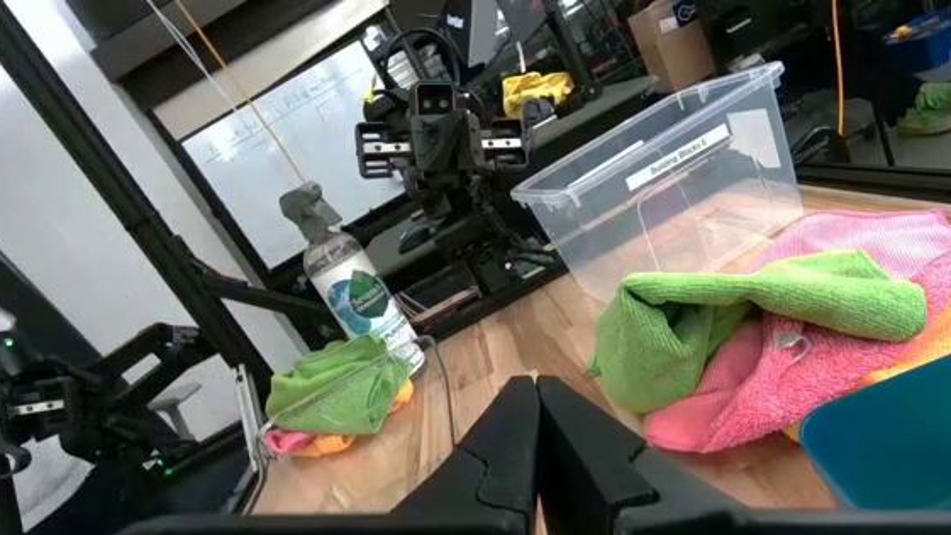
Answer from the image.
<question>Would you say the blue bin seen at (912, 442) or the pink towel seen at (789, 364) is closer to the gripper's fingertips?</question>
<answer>The blue bin.</answer>
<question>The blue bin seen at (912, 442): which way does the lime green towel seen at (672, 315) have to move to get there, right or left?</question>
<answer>Right.</answer>
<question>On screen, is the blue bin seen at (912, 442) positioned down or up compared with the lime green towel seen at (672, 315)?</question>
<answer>Down.</answer>
